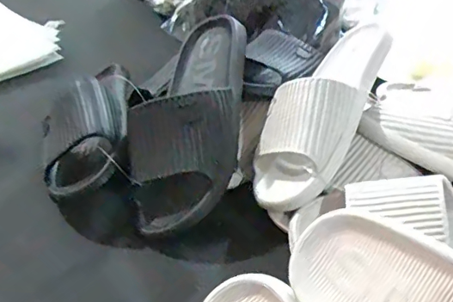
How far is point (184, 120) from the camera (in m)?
0.480
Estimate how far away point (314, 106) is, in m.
0.467
